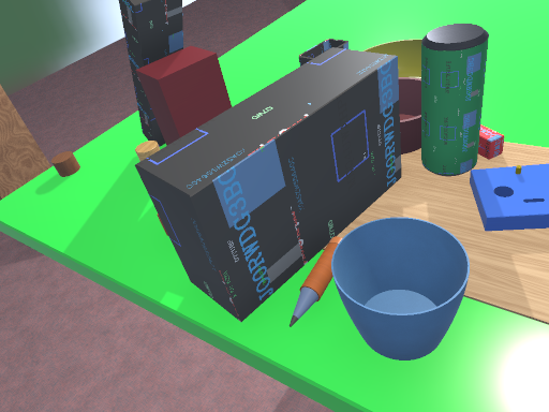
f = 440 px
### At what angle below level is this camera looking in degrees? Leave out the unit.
37

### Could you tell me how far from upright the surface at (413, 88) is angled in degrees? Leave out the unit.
12

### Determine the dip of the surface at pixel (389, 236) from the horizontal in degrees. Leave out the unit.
82

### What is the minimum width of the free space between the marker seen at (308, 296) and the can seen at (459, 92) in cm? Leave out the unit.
13.2

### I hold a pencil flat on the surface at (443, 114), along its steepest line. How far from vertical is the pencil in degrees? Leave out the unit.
0

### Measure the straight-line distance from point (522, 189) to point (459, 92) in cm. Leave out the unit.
10.0

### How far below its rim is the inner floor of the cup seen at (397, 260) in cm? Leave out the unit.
6.4

